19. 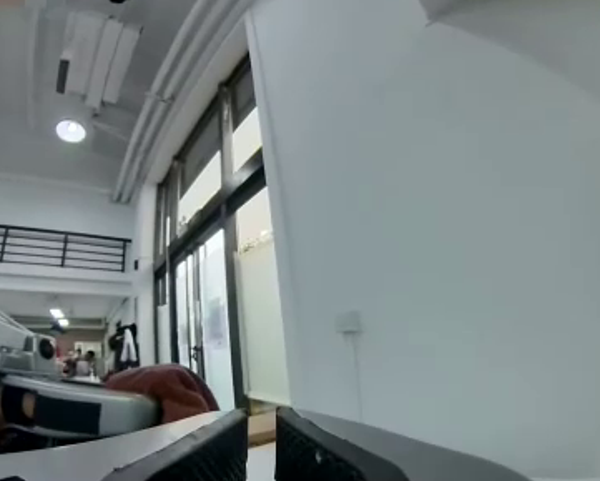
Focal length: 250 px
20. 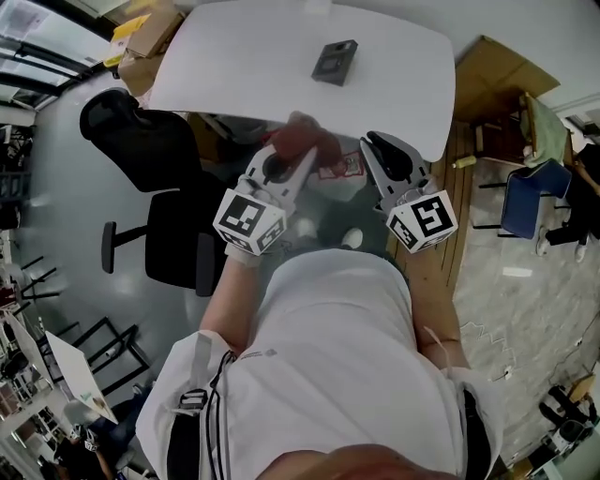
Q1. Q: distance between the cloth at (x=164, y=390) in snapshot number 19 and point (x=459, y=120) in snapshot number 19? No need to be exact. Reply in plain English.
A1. In the real scene, the cloth at (x=164, y=390) in snapshot number 19 and point (x=459, y=120) in snapshot number 19 are separated by 43 inches, point to point.

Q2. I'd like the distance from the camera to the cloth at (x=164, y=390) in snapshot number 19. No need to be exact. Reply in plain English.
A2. Relative to the camera, the cloth at (x=164, y=390) in snapshot number 19 sits at a depth of 5 inches.

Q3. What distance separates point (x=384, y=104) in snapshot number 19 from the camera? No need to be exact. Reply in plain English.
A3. Point (x=384, y=104) in snapshot number 19 has a depth from the camera of 42 inches.

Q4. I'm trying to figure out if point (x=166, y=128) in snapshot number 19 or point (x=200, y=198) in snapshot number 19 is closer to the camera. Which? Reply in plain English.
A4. Of point (x=166, y=128) in snapshot number 19 and point (x=200, y=198) in snapshot number 19, nearest the camera position is point (x=200, y=198) in snapshot number 19.

